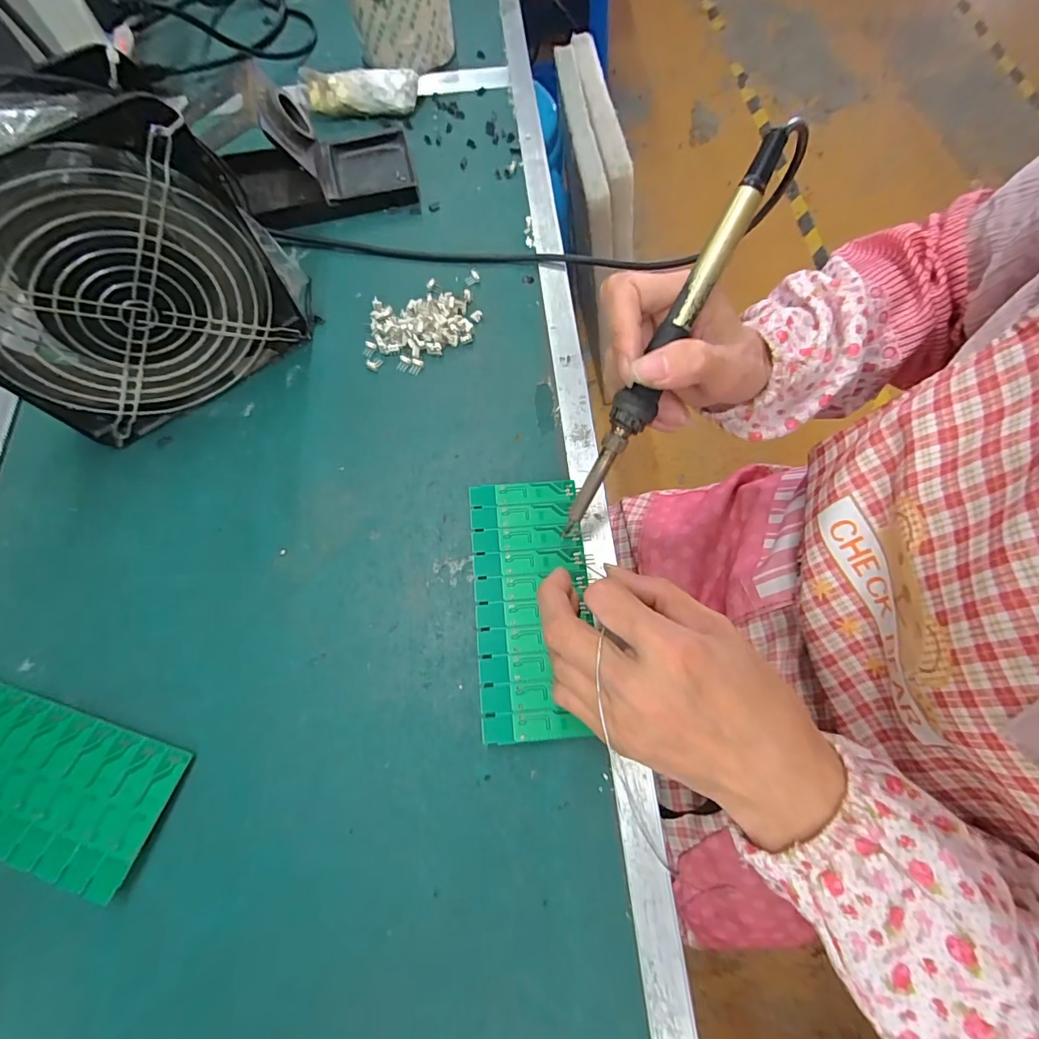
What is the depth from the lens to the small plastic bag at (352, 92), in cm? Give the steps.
Edges: (304, 91), (418, 92)
Physical size across the view ≈ 9.7 cm
Size in the image = √((418 - 304)² + (92 - 91)²) = 114 px
Focal length ≈ 480 px
Distance from the camera = focal length × physical size / size in the image = 480 × 9.7 / 114 = 40.8 cm
